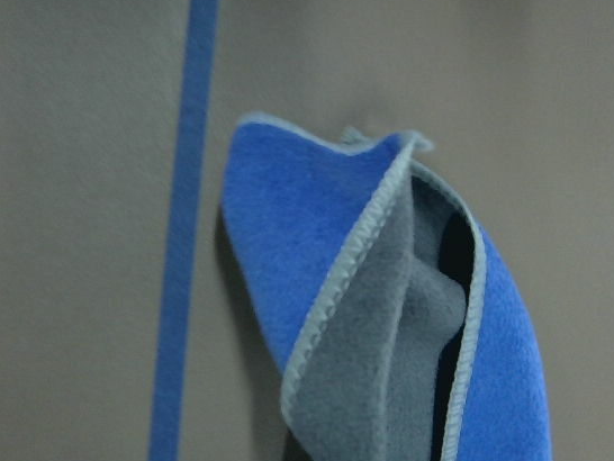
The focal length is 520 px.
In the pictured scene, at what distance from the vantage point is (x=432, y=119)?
0.733ft

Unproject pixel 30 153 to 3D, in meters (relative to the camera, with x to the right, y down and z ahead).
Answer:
(-0.094, -0.026, 0.178)

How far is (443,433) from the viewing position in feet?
0.585

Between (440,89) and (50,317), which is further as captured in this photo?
(440,89)

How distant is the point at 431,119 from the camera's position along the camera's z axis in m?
0.223

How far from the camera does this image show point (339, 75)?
213 millimetres

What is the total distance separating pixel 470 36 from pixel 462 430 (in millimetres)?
166

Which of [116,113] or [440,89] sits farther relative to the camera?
[440,89]

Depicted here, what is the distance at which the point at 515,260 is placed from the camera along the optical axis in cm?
22.9

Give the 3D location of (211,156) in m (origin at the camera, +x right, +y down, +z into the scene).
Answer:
(-0.036, -0.028, 0.196)

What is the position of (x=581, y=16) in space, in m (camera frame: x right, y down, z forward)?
(0.132, -0.103, 0.252)

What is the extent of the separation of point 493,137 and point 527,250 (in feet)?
0.172

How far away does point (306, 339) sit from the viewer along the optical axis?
0.514 ft

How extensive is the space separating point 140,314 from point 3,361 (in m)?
0.045

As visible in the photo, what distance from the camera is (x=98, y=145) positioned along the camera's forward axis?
0.606ft

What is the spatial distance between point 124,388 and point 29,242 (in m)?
0.059

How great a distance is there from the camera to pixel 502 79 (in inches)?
9.28

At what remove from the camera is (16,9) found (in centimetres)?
18.1

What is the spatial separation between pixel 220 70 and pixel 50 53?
0.060m

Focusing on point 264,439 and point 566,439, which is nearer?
point 264,439

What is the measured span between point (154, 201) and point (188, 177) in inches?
0.60
